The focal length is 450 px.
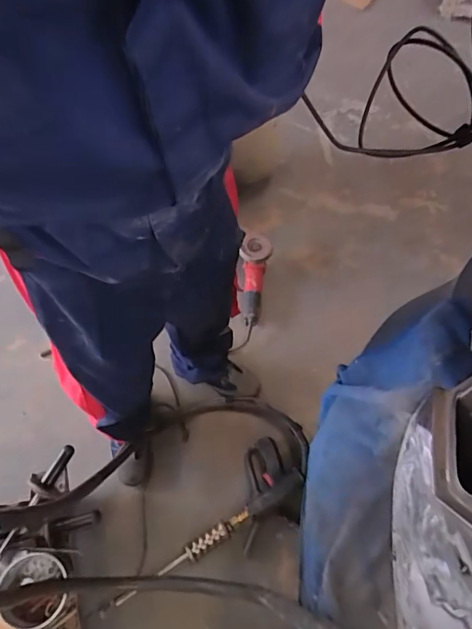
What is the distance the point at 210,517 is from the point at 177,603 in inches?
8.26

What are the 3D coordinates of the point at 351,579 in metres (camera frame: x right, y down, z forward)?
(0.132, 0.302, 0.511)

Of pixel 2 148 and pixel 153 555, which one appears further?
pixel 153 555

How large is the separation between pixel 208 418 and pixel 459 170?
130.7cm

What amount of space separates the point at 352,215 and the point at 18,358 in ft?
4.071

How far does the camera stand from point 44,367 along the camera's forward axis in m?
1.320

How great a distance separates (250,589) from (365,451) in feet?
1.032

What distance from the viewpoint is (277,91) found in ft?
1.057

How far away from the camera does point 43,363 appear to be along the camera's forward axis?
133.4 cm

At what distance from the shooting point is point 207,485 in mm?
1160

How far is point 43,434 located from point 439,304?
1098mm

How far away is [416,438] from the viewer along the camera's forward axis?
496 mm

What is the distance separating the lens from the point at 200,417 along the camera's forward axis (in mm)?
1250

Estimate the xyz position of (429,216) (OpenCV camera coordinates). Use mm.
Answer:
(706, -357, 1628)

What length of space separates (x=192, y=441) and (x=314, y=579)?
717mm

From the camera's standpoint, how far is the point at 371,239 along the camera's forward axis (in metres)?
1.612

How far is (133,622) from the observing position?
1.055m

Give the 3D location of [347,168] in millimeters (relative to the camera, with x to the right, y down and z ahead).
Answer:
(437, -572, 1757)

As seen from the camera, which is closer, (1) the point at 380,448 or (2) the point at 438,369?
(2) the point at 438,369

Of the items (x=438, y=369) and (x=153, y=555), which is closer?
(x=438, y=369)

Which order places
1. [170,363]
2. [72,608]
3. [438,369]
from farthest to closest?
[170,363] → [72,608] → [438,369]

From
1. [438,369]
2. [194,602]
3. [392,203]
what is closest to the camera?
[438,369]

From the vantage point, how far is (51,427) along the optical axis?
1.252m
